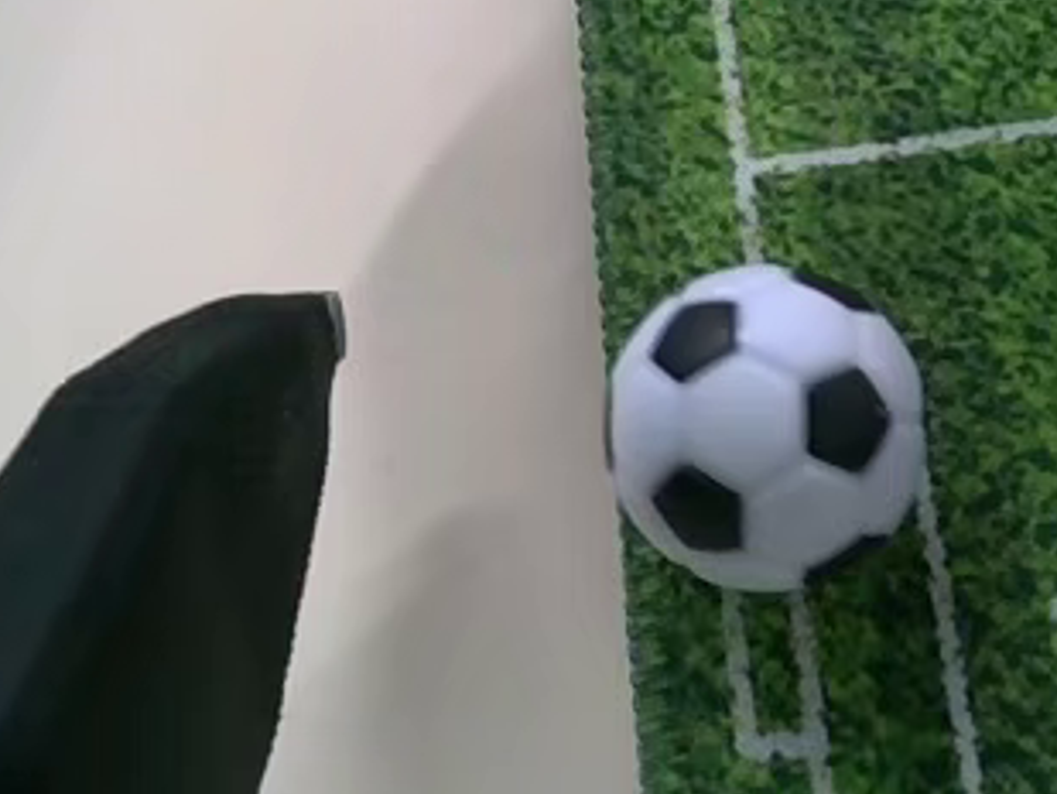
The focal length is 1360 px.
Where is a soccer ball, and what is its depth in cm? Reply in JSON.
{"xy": [764, 429], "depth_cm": 9.2}
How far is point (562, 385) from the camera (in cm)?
11.8
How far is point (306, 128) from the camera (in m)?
0.131
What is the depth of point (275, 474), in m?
0.087
